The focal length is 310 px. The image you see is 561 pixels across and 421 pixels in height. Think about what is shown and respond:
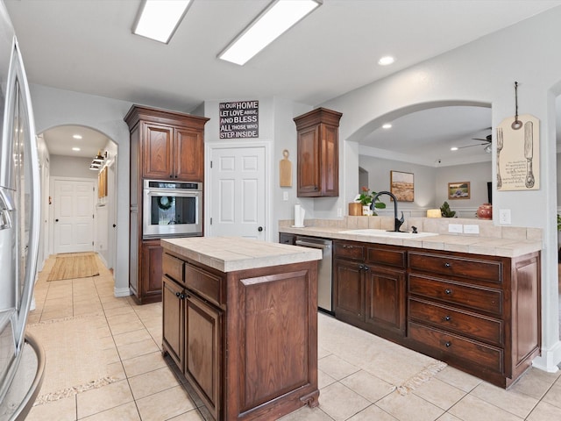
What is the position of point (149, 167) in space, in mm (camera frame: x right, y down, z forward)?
(-1591, -527, 3719)

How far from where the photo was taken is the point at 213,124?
4.23 meters

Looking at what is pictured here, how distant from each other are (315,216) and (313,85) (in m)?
1.74

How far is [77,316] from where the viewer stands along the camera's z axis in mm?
3295

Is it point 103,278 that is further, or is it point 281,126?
point 103,278

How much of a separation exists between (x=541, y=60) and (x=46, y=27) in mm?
3923

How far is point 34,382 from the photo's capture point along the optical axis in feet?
2.35

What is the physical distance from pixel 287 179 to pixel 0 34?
357 cm

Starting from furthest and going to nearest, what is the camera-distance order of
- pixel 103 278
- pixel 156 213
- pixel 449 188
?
1. pixel 449 188
2. pixel 103 278
3. pixel 156 213

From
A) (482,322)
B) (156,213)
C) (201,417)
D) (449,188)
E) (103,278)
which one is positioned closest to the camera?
(201,417)

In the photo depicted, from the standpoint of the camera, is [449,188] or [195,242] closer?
[195,242]

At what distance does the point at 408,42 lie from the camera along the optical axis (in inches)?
107

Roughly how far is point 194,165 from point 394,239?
2.71m

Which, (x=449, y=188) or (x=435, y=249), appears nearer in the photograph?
(x=435, y=249)

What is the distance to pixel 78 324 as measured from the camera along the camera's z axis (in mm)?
3041

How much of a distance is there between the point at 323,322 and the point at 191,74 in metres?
3.04

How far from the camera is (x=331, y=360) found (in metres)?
2.34

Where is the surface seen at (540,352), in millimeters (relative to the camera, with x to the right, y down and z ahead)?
(1908, 1039, 2248)

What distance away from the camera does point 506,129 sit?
2.46m

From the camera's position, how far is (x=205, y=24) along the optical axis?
99.0 inches

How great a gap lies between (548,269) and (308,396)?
6.55 ft

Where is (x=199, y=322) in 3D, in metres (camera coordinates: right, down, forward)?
(-0.45, 0.62, 1.69)

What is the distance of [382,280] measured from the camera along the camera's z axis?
2.65 m
